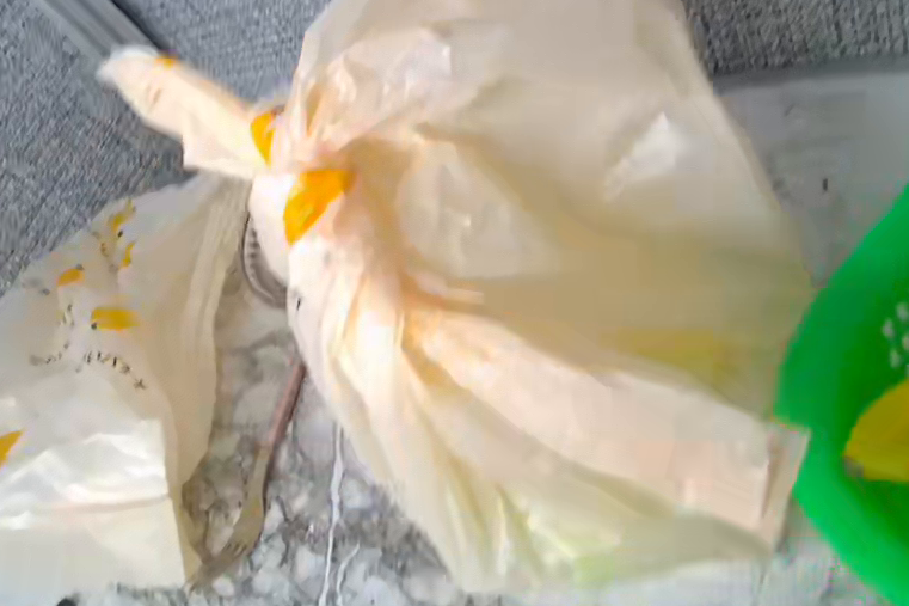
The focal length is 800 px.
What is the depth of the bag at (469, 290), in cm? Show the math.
Physical span ≈ 17.9 cm
Edge pixels: (306, 360), (761, 167)
Span in pixels = √((761 − 306)² + (360 − 167)²) = 494 px
Depth = focal length × physical span ÷ span in pixels = 800 × 17.9 ÷ 494 = 29.0 cm
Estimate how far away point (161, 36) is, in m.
0.84
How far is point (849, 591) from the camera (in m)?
0.31
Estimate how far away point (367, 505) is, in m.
0.49
